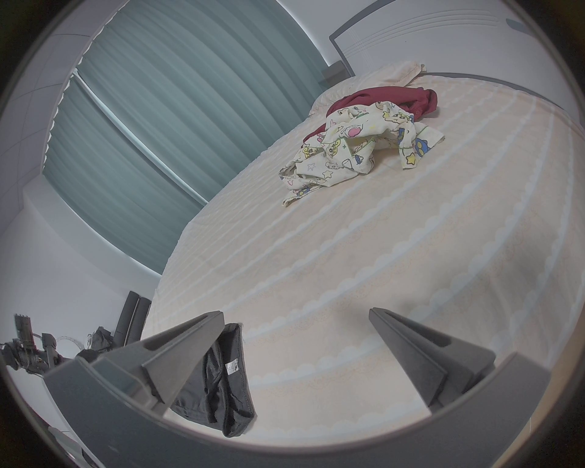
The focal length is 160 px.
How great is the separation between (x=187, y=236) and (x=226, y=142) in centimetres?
89.9

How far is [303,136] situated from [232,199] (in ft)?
1.625

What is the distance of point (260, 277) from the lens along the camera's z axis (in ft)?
0.999

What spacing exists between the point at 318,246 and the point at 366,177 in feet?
0.558

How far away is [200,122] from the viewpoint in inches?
42.93

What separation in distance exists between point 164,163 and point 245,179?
1.063m

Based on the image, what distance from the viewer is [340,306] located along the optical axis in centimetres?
18.4

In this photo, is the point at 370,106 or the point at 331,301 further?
the point at 370,106

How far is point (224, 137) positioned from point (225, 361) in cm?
157.6

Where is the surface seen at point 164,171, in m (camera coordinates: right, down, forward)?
(-1.256, -0.620, 1.231)

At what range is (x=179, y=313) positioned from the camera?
17.27 inches

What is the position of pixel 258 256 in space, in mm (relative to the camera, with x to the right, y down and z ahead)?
(-76, 50, 350)

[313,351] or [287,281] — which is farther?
[287,281]

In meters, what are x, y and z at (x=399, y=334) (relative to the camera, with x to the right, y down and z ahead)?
(0.051, 0.047, 0.057)

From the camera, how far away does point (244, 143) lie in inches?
51.51

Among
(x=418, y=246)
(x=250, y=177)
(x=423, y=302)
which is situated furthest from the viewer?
(x=250, y=177)

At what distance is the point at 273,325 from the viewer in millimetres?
223

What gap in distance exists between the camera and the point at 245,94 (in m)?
1.046

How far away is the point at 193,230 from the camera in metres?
1.016

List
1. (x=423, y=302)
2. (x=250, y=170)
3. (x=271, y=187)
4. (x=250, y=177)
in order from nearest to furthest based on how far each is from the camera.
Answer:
(x=423, y=302), (x=271, y=187), (x=250, y=177), (x=250, y=170)

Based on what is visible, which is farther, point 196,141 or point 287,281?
point 196,141

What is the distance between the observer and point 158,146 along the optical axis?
1088mm

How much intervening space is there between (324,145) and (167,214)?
6.294ft
